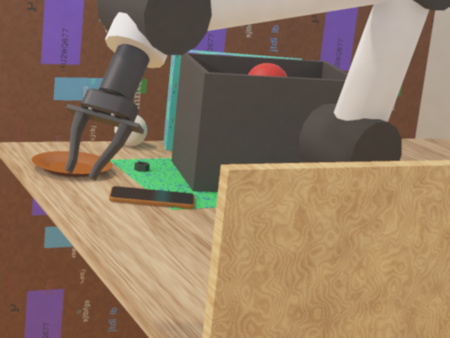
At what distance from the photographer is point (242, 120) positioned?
6.440 feet

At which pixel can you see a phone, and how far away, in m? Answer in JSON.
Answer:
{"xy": [152, 197], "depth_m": 1.891}

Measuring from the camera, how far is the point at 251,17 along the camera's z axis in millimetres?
1515

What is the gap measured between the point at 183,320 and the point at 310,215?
0.286 m

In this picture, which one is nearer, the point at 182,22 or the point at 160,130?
the point at 182,22

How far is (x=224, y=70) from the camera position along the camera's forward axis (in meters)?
2.127

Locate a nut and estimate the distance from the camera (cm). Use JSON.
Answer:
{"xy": [141, 166], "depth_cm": 206.4}

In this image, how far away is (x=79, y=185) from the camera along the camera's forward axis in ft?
6.383

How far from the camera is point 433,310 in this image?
134.8 cm

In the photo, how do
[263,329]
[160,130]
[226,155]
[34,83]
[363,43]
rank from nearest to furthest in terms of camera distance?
[263,329] → [363,43] → [226,155] → [34,83] → [160,130]

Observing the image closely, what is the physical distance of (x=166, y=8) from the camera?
4.636ft

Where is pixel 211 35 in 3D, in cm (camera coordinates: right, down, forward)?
(-3.1, -31.7, 257.4)

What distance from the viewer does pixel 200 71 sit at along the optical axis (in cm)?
195.0

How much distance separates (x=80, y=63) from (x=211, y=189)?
0.625m

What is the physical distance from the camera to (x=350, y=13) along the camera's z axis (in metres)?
2.713

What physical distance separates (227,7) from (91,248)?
43.2 centimetres

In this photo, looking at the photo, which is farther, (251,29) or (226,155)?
(251,29)

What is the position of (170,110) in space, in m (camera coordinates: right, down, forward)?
(-0.112, -0.120, 2.218)

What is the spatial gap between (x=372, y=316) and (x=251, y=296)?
0.566 ft
